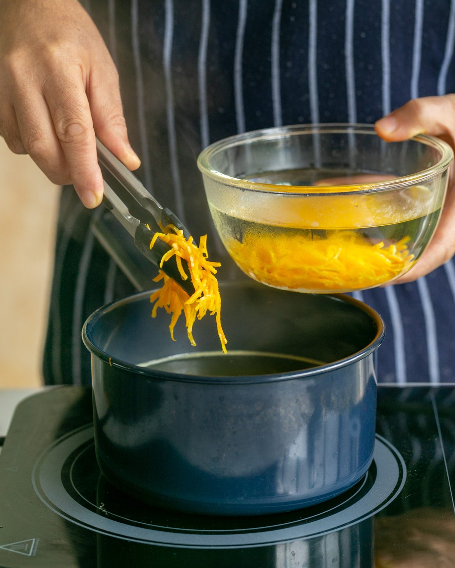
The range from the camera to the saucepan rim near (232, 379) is 55.3 cm.
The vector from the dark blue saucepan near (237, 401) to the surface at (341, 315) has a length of 13.4 cm.
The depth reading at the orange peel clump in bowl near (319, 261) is 62.0 cm.
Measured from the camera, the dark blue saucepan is 55.9 cm away.
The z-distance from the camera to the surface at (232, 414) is 56.0 cm.
